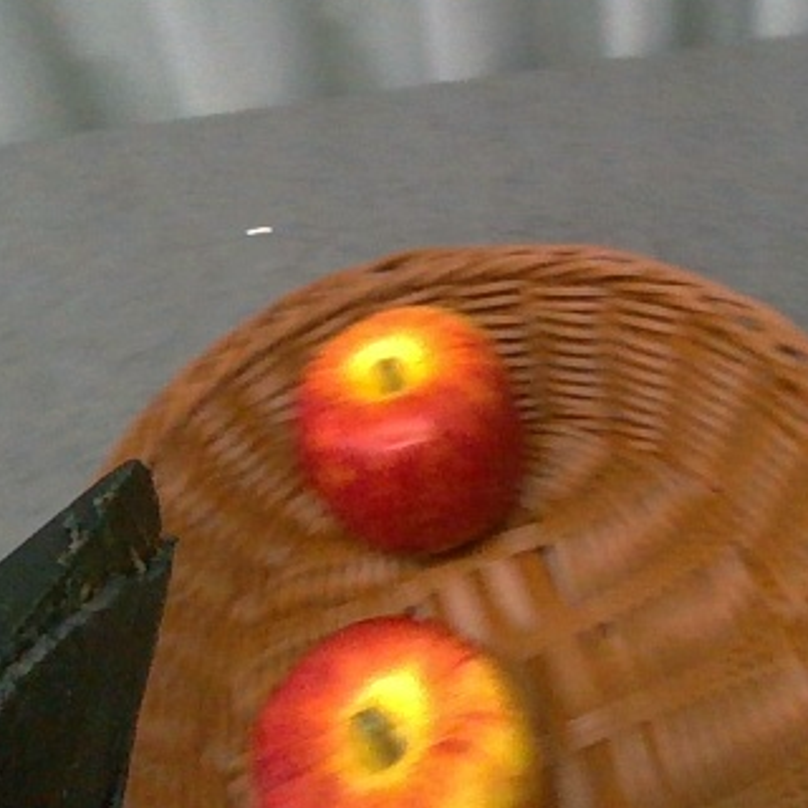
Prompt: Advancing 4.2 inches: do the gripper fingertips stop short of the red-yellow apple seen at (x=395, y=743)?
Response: No.

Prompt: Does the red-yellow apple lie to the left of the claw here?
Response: Yes.

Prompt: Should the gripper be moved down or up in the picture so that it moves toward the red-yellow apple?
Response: Down.

